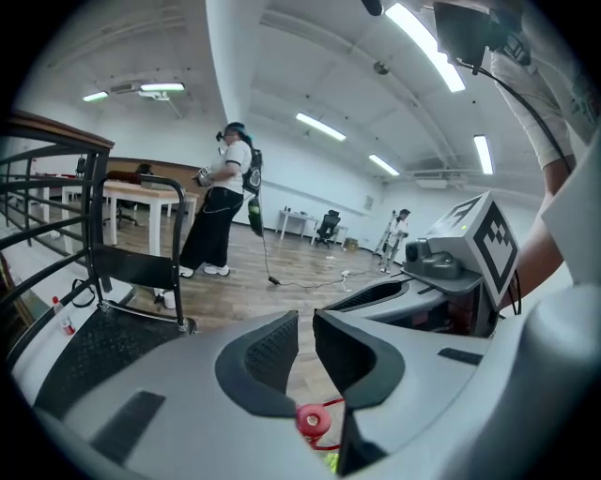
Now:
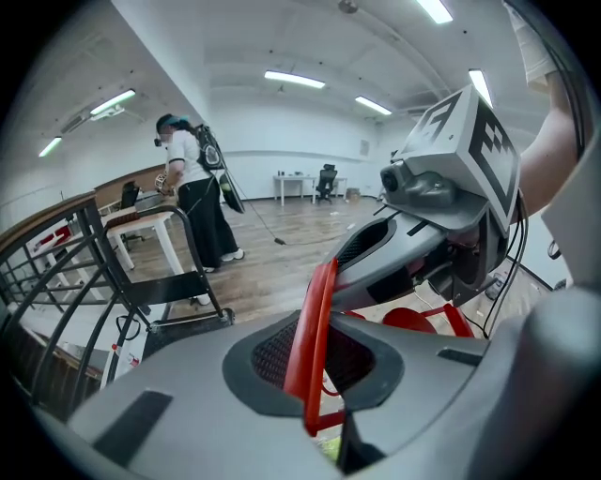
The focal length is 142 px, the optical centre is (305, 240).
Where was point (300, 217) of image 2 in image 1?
[296, 253]
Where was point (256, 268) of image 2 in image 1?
[237, 290]
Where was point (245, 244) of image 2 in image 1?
[233, 263]
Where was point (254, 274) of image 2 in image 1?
[233, 295]
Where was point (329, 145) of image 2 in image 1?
[337, 194]
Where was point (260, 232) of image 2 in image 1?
[252, 256]
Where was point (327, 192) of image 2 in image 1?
[326, 237]
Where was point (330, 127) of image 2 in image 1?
[341, 178]
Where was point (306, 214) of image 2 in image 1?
[303, 252]
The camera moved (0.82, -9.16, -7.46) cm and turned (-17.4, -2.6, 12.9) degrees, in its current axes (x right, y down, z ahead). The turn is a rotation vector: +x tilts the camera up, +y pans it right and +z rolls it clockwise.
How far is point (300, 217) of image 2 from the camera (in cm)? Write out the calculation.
In image 1: (296, 253)
Lens distortion: small
Corrected for the turn = (296, 253) rotated by (17.4, 2.6, -12.9) degrees = (301, 211)
Shift in y = 211 - 217 = -6 px, too small to triangulate
Depth by eye ≈ 289.1 cm
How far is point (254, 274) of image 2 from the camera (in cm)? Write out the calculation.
In image 1: (233, 295)
Lens distortion: too large to triangulate
Depth by eye ≈ 133.8 cm
